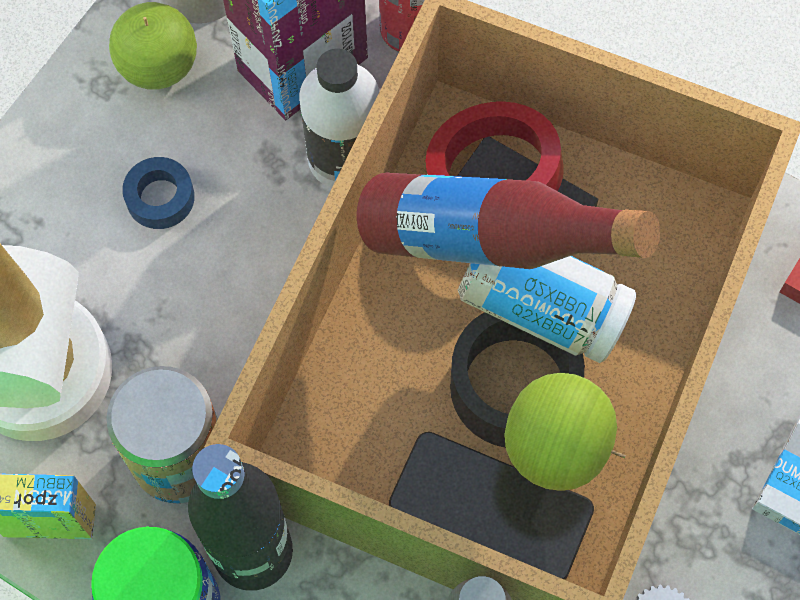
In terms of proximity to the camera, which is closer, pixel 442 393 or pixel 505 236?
pixel 505 236

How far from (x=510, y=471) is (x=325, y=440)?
143 millimetres

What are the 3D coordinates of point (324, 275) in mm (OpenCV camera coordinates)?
(-57, -18, 1179)

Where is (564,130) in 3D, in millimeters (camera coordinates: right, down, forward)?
(136, -140, 1296)

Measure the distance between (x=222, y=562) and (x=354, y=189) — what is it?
11.40 inches

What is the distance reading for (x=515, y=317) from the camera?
1.13m

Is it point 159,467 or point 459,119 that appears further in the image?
point 459,119

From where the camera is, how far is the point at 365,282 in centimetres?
124.7

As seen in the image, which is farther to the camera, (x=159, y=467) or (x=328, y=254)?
(x=328, y=254)

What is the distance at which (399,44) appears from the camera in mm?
1310

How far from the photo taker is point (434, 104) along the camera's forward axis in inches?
51.39

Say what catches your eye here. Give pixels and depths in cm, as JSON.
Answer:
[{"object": "can", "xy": [161, 429], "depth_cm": 109.2}]

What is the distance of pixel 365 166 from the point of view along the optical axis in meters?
1.17

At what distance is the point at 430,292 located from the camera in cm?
124.3

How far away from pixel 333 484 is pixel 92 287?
303 mm

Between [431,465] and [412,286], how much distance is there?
15.0cm

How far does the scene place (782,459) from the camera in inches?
46.14

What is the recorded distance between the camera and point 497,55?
1.24m
